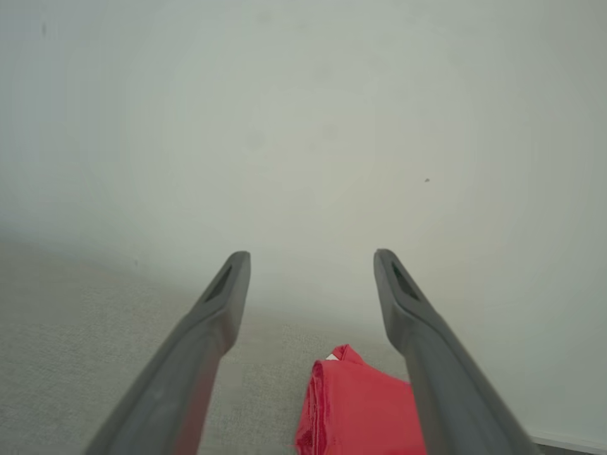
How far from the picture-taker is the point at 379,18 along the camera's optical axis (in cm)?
38.8

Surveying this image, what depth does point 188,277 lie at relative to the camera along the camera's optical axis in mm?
540

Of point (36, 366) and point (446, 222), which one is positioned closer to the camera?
point (36, 366)

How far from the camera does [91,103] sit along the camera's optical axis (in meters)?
0.460

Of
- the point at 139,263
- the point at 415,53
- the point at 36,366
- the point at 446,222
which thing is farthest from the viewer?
the point at 139,263

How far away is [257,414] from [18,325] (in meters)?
0.239

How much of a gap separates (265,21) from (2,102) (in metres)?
0.405

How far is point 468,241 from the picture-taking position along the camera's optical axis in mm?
464

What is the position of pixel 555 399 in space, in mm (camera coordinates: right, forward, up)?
(500, 546, -341)

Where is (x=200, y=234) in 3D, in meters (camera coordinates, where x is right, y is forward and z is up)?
(-0.165, 0.510, -0.011)

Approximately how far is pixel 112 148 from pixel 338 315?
0.440 m

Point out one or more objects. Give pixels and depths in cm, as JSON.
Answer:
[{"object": "folded garment", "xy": [354, 405], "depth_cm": 25.7}]

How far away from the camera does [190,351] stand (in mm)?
73

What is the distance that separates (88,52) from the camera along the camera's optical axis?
1.438ft

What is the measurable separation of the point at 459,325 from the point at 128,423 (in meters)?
0.569

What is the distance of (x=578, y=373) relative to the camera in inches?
20.48

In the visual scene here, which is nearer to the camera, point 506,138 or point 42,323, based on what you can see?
point 42,323

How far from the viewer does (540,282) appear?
0.472m
